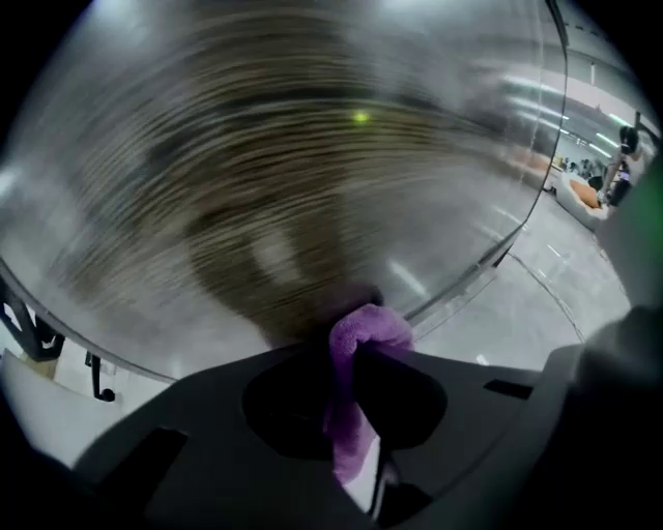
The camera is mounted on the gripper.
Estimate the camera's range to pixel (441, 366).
54 mm
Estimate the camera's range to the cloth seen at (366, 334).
91 mm
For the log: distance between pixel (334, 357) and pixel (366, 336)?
24 mm
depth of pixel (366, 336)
90 mm
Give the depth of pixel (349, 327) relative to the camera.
92 mm
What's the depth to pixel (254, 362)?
63 mm
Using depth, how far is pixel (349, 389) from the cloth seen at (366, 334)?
41 mm
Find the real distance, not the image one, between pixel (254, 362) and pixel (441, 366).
87 mm
